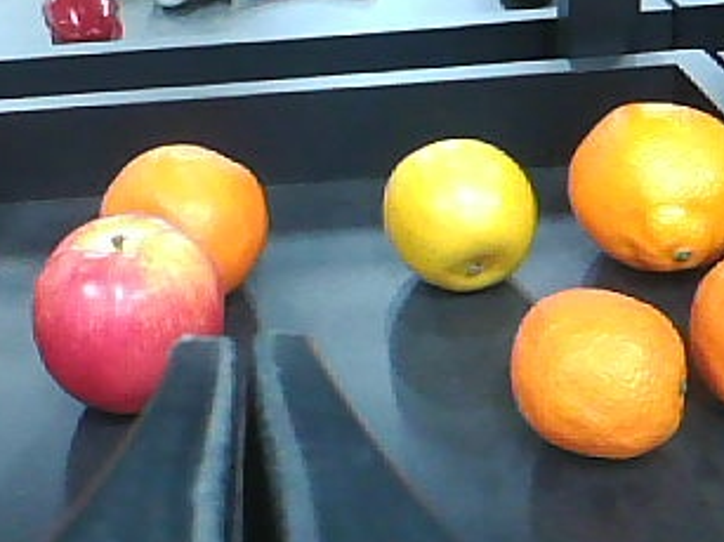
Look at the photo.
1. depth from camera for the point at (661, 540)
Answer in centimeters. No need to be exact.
50 cm
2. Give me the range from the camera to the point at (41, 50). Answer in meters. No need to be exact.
0.87 m
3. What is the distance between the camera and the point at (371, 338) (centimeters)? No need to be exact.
64 cm
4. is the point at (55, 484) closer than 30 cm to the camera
no
